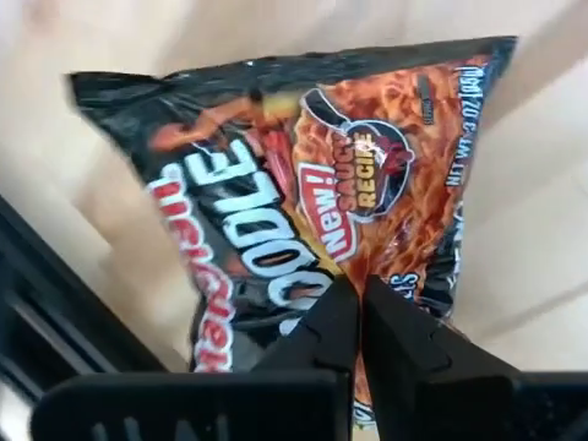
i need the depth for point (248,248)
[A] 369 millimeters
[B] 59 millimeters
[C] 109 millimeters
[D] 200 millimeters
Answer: [C]
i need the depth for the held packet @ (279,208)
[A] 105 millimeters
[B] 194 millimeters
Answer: [A]
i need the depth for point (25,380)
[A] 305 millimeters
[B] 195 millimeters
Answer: [B]
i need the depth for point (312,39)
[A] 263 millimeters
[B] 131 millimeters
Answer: [B]
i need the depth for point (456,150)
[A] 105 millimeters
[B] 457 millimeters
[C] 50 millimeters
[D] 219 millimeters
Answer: [A]
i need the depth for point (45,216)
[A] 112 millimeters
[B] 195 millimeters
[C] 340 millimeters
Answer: [B]
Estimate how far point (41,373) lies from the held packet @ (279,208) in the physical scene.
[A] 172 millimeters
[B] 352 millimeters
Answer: [A]
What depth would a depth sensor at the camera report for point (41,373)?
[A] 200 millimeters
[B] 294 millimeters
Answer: [A]
